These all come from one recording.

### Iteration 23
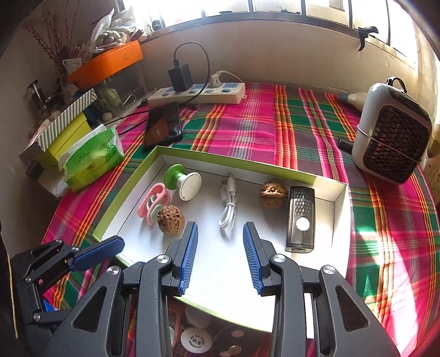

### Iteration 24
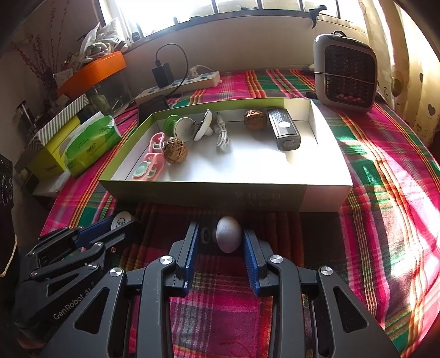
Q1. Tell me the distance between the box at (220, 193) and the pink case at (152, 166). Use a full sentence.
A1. The actual distance between the box at (220, 193) and the pink case at (152, 166) is close to 9.6 cm.

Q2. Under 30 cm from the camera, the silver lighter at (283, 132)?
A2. Yes.

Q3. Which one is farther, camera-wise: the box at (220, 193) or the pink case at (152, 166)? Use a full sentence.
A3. Of the two, the box at (220, 193) and the pink case at (152, 166), the farther is the pink case.

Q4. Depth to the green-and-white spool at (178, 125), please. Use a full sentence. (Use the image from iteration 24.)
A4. The green-and-white spool at (178, 125) appears at a camera distance of 20.3 cm.

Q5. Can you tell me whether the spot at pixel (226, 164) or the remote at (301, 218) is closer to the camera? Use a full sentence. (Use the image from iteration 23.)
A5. Comparing the spot at pixel (226, 164) and the remote at (301, 218), the smaller distance from the camera belongs to the remote at (301, 218).

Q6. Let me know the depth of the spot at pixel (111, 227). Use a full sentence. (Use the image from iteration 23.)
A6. The distance between the lens and the spot at pixel (111, 227) is 16.8 cm.

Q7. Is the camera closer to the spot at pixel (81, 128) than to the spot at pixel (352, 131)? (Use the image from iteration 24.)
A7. No.

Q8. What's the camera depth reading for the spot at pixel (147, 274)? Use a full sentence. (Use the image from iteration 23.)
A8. The spot at pixel (147, 274) is at a depth of 6.6 cm.

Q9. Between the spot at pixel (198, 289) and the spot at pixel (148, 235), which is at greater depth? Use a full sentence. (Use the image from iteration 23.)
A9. Looking at the spot at pixel (198, 289) and the spot at pixel (148, 235), the one further back is the spot at pixel (148, 235).

